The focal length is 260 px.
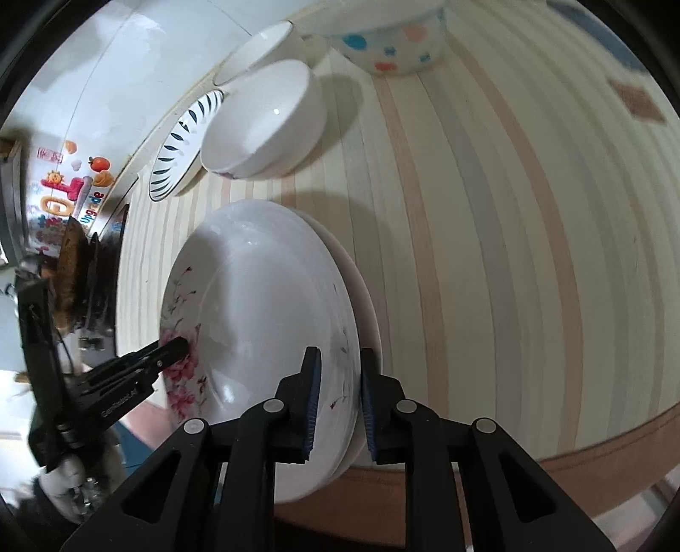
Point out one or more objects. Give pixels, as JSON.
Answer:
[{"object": "polka-dot bowl", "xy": [391, 38]}]

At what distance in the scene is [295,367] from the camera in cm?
16.3

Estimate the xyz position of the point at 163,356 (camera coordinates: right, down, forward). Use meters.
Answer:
(-0.143, 0.056, 0.175)

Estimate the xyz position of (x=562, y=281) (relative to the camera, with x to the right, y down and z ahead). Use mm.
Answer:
(142, -4, 120)

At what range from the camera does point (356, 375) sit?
0.100m

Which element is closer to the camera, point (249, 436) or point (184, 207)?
point (249, 436)

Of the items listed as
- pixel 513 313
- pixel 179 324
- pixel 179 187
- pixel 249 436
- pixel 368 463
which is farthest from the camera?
pixel 179 187

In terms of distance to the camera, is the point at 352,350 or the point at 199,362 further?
the point at 199,362

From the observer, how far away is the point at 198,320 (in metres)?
0.200

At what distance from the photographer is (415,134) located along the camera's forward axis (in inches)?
6.75

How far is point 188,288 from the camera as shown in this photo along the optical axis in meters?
0.191

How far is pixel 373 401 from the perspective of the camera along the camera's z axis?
0.258 ft

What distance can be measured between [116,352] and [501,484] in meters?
0.624

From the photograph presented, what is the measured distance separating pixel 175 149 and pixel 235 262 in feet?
1.043

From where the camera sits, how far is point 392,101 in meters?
0.182

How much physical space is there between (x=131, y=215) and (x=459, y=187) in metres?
0.581

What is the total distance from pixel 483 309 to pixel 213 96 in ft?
1.328

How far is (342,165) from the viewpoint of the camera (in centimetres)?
19.6
